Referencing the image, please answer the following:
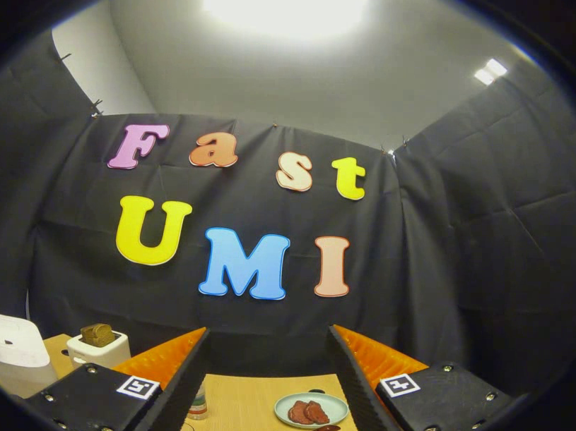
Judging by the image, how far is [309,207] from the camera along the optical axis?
3.460 ft

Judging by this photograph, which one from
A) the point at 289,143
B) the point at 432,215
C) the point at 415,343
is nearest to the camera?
the point at 415,343

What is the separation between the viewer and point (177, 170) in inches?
37.70

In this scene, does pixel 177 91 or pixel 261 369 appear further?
pixel 177 91

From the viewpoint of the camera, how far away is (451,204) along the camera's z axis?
33.61 inches

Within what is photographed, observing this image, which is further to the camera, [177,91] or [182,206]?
[177,91]

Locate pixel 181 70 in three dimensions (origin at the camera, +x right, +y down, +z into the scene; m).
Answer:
(-1.170, -1.986, 1.912)

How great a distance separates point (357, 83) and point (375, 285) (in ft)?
7.48

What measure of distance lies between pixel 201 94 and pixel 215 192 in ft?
7.44

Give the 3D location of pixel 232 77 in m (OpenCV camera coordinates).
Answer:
(-0.582, -1.834, 2.127)

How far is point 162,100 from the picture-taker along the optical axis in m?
2.37

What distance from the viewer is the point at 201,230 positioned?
892 millimetres

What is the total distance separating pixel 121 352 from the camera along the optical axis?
409 mm

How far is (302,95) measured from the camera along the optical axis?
2319 mm

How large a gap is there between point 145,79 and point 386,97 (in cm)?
289.2

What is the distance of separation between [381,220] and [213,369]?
43.19 inches

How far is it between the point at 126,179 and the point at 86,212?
265mm

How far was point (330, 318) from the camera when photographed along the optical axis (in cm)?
84.6

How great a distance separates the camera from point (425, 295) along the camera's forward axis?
798 millimetres

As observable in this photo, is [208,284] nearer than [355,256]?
Yes

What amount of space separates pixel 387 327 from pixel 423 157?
1.03m

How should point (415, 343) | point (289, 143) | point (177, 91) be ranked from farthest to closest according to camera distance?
point (177, 91), point (289, 143), point (415, 343)

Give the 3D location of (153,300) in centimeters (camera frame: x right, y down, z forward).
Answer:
(-52.7, 37.4, 72.3)
